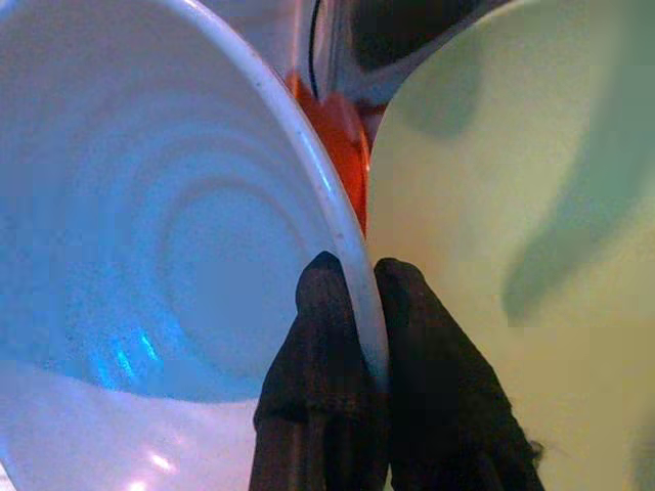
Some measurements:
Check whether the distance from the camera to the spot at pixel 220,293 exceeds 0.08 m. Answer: yep
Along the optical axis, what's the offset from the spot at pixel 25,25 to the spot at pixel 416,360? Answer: -0.036 m
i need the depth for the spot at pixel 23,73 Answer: 0.109 m
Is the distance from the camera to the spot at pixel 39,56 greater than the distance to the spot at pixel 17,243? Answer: nope
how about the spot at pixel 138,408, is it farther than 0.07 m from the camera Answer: yep
